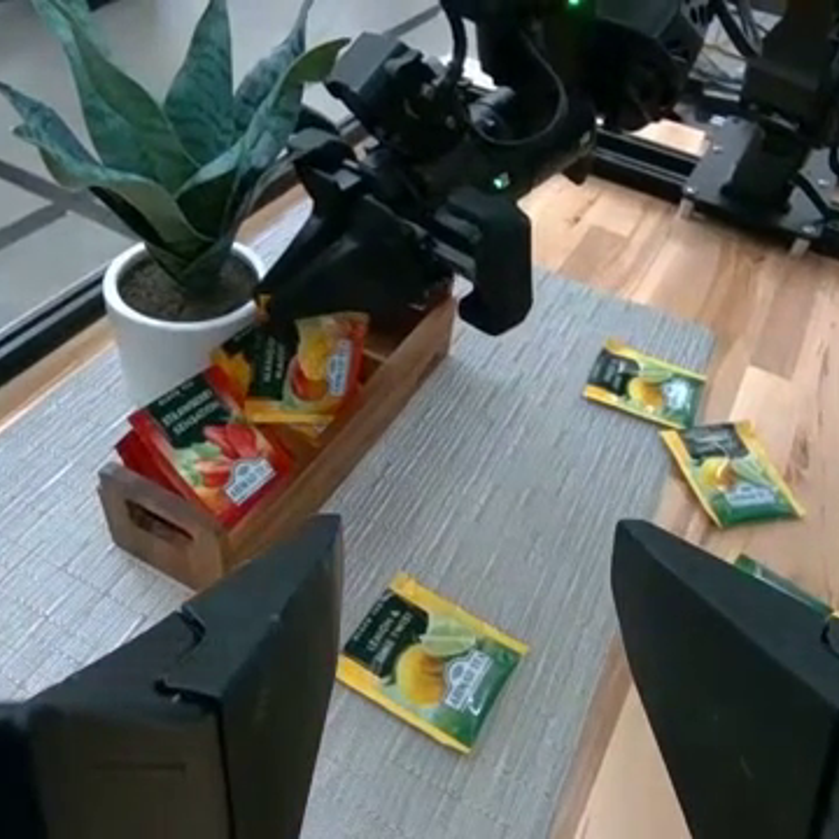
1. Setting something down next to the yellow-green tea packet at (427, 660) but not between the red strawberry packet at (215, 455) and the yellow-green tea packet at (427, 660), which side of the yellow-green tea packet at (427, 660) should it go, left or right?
right
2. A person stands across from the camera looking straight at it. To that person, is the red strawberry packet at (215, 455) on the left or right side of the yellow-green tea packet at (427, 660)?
right
